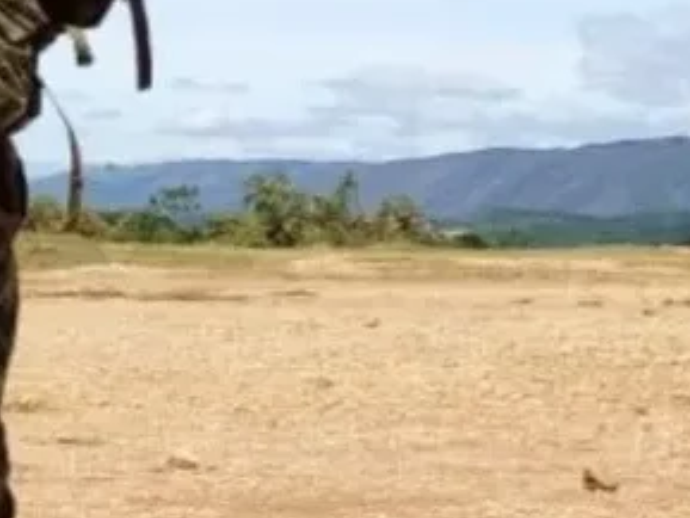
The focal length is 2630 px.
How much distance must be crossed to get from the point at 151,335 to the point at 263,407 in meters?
5.75

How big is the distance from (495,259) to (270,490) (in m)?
26.6

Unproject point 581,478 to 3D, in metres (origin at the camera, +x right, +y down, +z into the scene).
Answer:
(1.04, 0.97, 11.60)

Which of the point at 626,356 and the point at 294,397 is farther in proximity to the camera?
the point at 626,356

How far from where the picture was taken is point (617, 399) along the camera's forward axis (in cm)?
1560

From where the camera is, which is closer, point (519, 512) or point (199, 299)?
point (519, 512)

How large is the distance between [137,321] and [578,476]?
37.5 feet

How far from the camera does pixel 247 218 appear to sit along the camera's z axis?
166 feet

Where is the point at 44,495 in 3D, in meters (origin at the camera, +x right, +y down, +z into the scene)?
(-1.23, 0.97, 10.83)

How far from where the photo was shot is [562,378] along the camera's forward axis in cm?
1684

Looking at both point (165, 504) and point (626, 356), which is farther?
point (626, 356)

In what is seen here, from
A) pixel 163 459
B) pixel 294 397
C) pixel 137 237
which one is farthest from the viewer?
pixel 137 237

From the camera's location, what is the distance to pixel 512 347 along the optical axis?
19407mm

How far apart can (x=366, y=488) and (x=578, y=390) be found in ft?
16.6

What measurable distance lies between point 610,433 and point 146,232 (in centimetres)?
3404

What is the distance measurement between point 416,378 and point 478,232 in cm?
3476

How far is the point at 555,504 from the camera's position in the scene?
10670 millimetres

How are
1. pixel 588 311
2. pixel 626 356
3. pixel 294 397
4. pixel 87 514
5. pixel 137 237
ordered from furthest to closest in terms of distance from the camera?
1. pixel 137 237
2. pixel 588 311
3. pixel 626 356
4. pixel 294 397
5. pixel 87 514

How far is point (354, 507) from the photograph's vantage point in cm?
1057

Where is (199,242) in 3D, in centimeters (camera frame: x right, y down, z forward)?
(-257, -30, 4662)

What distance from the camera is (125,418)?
14.3 metres

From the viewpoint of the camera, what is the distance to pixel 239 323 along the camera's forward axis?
74.2 ft

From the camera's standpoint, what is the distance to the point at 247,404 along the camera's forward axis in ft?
49.7
